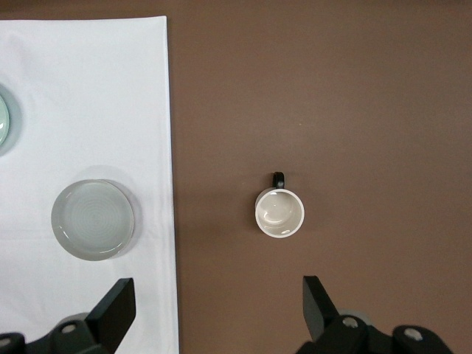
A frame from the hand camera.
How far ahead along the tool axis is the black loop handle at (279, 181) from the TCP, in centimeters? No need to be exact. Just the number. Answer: 43
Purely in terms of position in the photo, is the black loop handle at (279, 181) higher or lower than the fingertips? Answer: higher
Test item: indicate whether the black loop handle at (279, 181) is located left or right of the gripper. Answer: right
